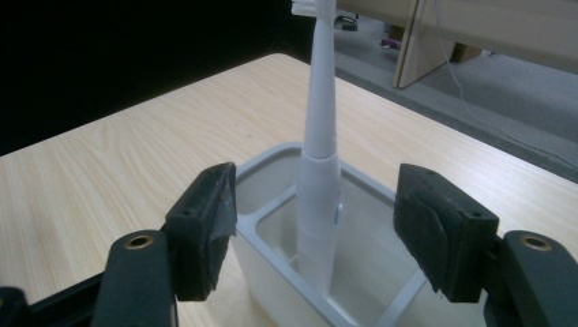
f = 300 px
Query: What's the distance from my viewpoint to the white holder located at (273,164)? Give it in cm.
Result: Its depth is about 20.2 cm.
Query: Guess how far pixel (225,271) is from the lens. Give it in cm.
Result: 25.4 cm from the camera.
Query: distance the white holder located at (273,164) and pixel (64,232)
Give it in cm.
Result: Roughly 23.4 cm.
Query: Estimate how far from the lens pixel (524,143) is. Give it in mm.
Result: That's 1493 mm.
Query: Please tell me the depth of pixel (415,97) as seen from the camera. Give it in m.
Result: It's 1.808 m away.
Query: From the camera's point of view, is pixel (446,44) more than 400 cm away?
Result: Nope.
